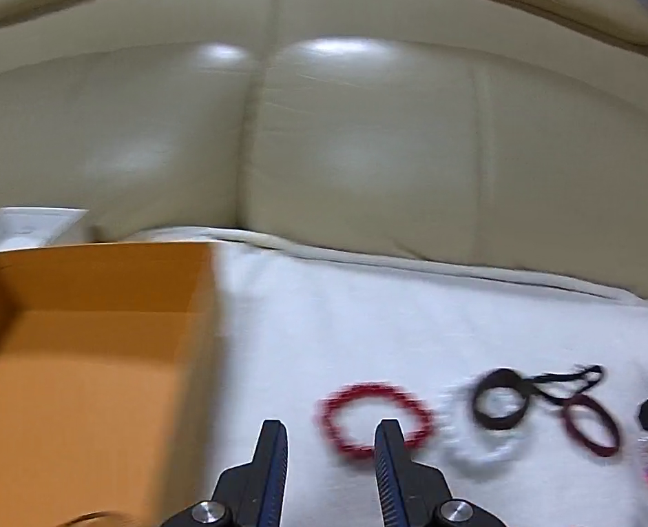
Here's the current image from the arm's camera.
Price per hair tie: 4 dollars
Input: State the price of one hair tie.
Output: One hair tie costs 4 dollars.
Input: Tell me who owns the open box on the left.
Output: I can't tell from the photo who owns the box.
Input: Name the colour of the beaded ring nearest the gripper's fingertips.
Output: It is red.
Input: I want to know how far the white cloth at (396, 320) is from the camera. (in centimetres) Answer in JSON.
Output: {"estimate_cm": 32.6}
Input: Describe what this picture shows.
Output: A two-fingered gripper is held over a white cloth with several bracelets or hair ties on it, beside an open box and in front of a padded backrest.
